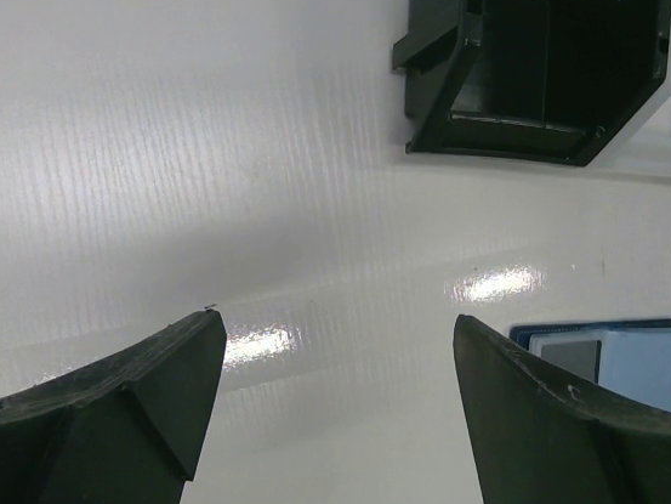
> The spot at pixel 238,179 or the spot at pixel 511,477: which one is nearer the camera?
The spot at pixel 511,477.
> Distance of the spot at pixel 658,162 relative to the spot at pixel 187,29?
28.7 centimetres.
> How far is the spot at pixel 187,29 from me, looking through this camera?
24.3 centimetres.
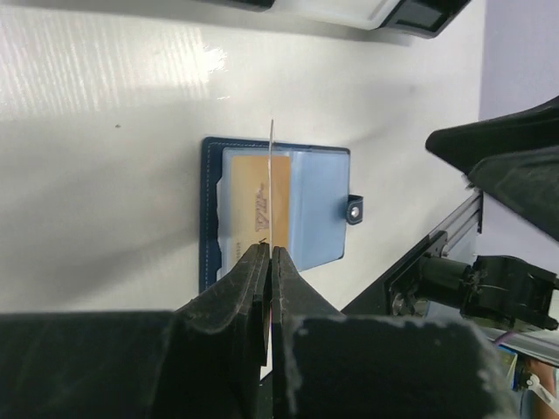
> The spot at pixel 162,256 or the spot at pixel 31,231: which one is nearer the camera?
The spot at pixel 31,231.
> Distance of the spot at pixel 424,92 relative to the spot at pixel 194,40?
32.2 centimetres.
> How far is the spot at pixel 114,70 from me, looking through this camera?
16.3 centimetres.
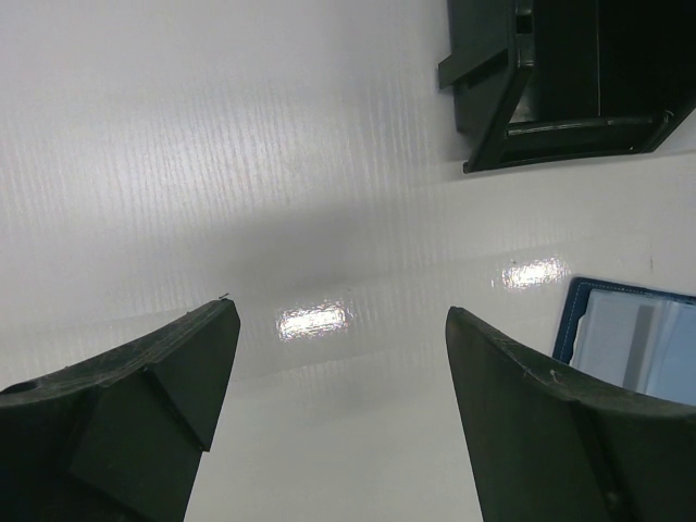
> The spot at pixel 665,259 or the spot at pixel 420,159: which one is nearer the camera?
The spot at pixel 420,159.
> Distance of the spot at pixel 606,136 relative to the spot at pixel 483,293?
11.1 centimetres.
> How far is the spot at pixel 101,212 from me, looking through this camera?
21.9 centimetres.
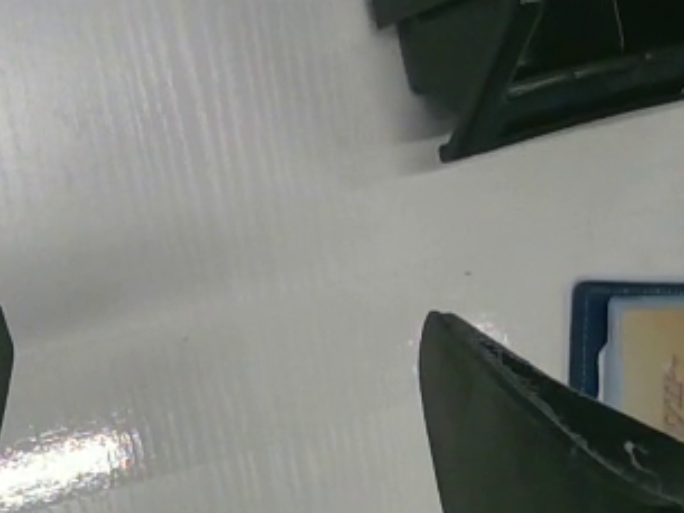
> The spot at pixel 474,449 or the spot at pixel 579,216: which one is nearer the camera?
The spot at pixel 474,449.
> Distance of the spot at pixel 137,108 relative to the spot at pixel 579,216?
17.6 centimetres.
> How far is the spot at pixel 252,435 from me, looking through this camera?
29.1 centimetres.
